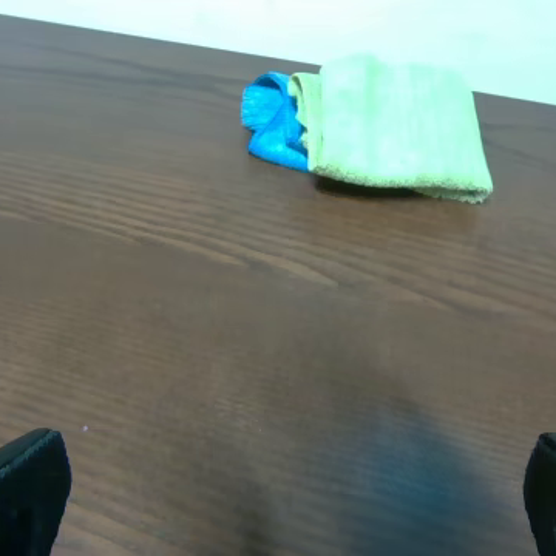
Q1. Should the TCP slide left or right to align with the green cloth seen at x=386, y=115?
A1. Right

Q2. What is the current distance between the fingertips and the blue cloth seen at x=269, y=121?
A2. 370 mm

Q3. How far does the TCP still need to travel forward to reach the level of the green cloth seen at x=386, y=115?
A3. 327 mm

